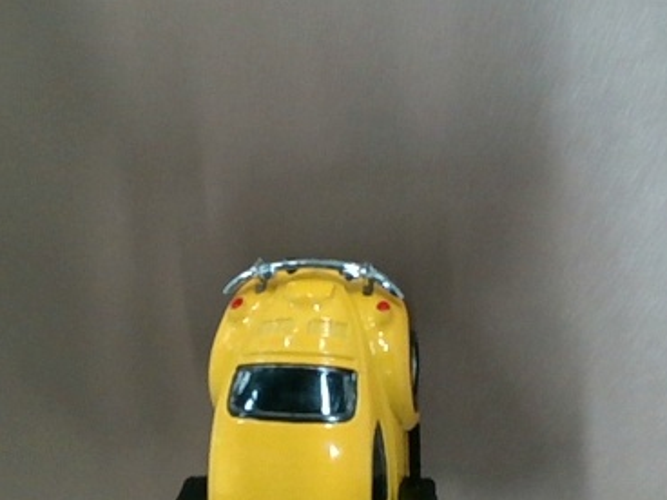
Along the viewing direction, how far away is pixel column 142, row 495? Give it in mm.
192
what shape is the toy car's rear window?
a rounded rectangle
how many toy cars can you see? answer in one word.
one
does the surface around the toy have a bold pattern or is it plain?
it's a plain greyish surface with no bold pattern, just some soft shadows.
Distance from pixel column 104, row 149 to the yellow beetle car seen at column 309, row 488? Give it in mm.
99
